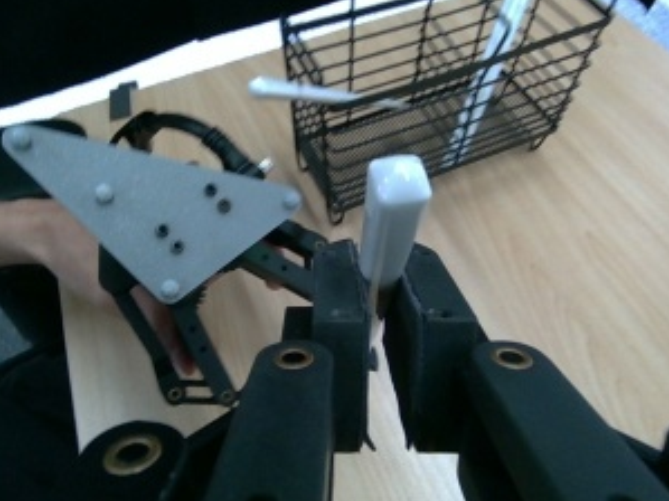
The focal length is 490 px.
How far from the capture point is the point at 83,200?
16.1 cm

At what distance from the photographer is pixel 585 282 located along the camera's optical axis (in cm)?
35.0

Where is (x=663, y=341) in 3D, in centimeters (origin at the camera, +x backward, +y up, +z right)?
(-32.5, -6.0, 21.9)

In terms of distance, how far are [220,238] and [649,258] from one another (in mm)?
323

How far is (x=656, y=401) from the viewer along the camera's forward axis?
0.996 feet

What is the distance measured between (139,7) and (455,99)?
95.5 cm

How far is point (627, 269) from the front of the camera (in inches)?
13.96

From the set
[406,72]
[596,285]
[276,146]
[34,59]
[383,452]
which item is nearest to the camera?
[383,452]

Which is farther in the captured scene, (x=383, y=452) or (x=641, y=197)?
(x=641, y=197)

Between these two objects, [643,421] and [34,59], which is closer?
[643,421]

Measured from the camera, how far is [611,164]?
1.342 feet

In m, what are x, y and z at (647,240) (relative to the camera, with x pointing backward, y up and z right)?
(-0.367, 0.008, 0.236)

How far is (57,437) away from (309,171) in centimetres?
28.2

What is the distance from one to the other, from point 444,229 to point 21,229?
28.4cm

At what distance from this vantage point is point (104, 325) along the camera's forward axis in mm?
349

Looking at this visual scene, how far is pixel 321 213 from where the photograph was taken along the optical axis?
0.394 meters

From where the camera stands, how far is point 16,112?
1.343 meters

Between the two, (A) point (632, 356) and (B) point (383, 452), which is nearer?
(B) point (383, 452)

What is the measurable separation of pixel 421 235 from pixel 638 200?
177 mm

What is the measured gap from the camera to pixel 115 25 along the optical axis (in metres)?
1.113

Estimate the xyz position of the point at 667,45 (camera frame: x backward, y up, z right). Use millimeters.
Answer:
(-1472, 619, 1006)

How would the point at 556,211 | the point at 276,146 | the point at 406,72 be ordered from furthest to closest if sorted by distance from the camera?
1. the point at 406,72
2. the point at 276,146
3. the point at 556,211

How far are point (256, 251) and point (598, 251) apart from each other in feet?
0.891
